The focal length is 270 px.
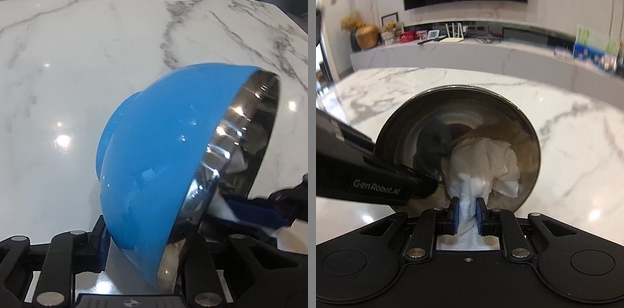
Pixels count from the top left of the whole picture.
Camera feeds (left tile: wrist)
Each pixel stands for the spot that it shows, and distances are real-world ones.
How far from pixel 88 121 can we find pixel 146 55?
120 millimetres

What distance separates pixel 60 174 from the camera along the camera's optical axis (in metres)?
0.194

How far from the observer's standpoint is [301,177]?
0.251 meters

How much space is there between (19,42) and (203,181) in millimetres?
290

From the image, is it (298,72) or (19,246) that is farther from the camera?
(298,72)

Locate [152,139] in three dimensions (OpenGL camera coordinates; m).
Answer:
(-0.001, 0.005, -0.093)

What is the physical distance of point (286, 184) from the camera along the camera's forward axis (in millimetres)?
241

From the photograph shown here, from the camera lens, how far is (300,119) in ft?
0.994

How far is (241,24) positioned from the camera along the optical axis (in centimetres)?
41.0

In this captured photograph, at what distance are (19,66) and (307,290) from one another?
0.291m

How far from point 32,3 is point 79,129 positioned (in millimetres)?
252

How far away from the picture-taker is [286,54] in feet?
1.293

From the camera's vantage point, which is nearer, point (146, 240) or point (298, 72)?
point (146, 240)

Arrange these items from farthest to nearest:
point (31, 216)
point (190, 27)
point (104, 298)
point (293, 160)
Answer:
point (190, 27)
point (293, 160)
point (31, 216)
point (104, 298)

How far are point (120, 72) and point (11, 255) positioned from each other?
8.97 inches

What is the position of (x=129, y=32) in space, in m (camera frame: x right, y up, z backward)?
(-0.029, 0.154, -0.315)

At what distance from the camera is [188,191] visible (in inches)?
3.10

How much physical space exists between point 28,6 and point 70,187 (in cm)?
29.4

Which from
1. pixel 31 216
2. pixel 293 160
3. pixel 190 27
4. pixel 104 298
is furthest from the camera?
pixel 190 27

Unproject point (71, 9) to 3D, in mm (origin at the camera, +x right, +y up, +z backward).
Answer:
(-112, 204, -325)

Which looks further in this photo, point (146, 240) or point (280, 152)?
point (280, 152)

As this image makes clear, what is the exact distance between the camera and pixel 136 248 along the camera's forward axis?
0.096m

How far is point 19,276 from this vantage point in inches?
2.82
